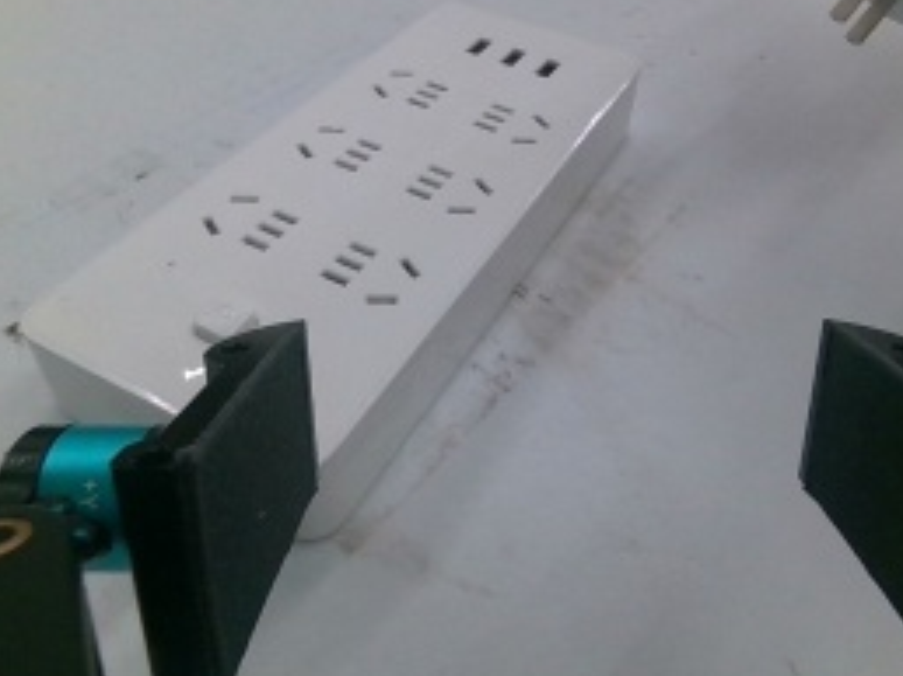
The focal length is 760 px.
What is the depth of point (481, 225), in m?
0.213
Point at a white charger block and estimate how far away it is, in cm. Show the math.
Position in the image: (365, 229)
Endpoints: (241, 155), (482, 336)
Apparent size = √((482 − 241)² + (336 − 155)²) = 301 px
Physical size ≈ 9.0 cm
Depth = focal length × physical size ÷ apparent size = 760 × 9.0 ÷ 301 = 22.7 cm
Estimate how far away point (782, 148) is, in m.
0.308
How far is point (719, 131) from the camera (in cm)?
31.2
